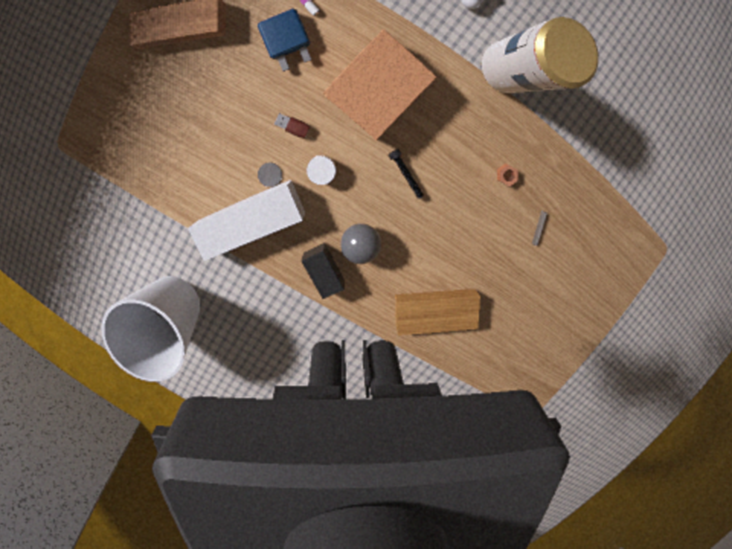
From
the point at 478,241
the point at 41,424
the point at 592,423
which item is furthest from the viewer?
the point at 41,424

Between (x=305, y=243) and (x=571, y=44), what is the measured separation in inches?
12.02

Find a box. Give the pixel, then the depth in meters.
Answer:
(378, 84), 0.334 meters

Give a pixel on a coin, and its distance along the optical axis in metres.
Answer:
[269, 174], 0.393 metres

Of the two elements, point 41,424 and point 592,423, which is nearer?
point 592,423

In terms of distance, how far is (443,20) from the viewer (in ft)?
1.134

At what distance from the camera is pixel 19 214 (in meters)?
0.390

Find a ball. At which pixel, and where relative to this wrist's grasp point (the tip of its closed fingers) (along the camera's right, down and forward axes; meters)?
[360,243], offset (0.000, -0.062, 0.203)

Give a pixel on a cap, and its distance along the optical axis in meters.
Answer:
(321, 170), 0.378 meters

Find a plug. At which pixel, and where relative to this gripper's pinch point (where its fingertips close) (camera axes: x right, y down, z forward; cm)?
[292, 125], offset (-6.3, -17.2, 18.7)

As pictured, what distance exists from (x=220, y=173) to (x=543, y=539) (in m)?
2.323

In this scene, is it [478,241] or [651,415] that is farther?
[651,415]

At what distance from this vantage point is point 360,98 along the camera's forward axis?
13.31 inches

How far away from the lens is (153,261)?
423mm

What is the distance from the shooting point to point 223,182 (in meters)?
0.395

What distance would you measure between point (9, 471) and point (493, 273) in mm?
1398

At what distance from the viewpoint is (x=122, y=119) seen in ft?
1.191

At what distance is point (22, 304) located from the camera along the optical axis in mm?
1166

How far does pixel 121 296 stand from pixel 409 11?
443 mm

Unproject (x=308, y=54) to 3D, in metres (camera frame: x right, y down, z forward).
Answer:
(-0.052, -0.204, 0.347)

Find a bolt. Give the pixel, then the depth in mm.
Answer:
(406,173), 391 mm

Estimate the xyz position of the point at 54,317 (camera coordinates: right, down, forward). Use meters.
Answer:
(-1.108, 0.156, 1.191)

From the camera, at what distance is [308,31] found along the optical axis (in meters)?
0.345
